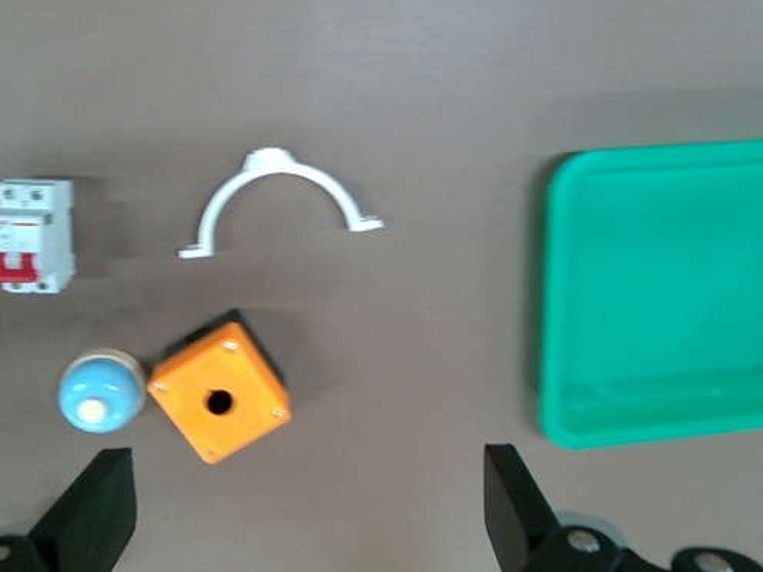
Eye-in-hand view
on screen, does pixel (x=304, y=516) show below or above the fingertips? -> below
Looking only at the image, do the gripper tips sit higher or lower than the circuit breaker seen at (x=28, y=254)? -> lower
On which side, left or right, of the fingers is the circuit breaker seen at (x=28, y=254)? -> left
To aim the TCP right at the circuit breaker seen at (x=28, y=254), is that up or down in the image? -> up
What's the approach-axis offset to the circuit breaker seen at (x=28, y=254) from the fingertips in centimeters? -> 22.8 cm
